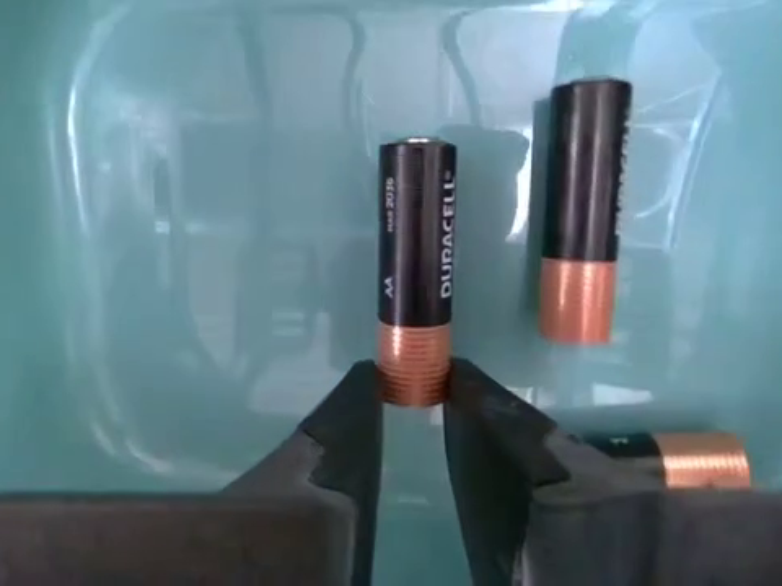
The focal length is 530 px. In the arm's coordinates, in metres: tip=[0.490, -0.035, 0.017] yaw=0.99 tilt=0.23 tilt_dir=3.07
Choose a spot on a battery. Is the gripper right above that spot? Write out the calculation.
Battery: pixel (419, 160)
Where the gripper would land: (405, 387)
Gap right in the picture ≈ 0.003 m
Gap up in the picture ≈ 0.044 m
Picture right, in the arm's axes = (cos(yaw), sin(yaw)) = (cos(0.99), sin(0.99)) = (0.549, 0.836)
Picture up, in the arm's axes = (-sin(yaw), cos(yaw)) = (-0.836, 0.549)
Move = gap right × picture right + gap up × picture up = 0.003 × (0.549, 0.836) + 0.044 × (-0.836, 0.549) = (-0.035, 0.027) m
Goal = tip + move = (0.490, -0.035) + (-0.035, 0.027) = (0.455, -0.008) m
Length of the move = √((-0.035)² + 0.027²) = 0.044 m
Lined up (within 0.02 m)? 0.044 ≥ 0.02, so no
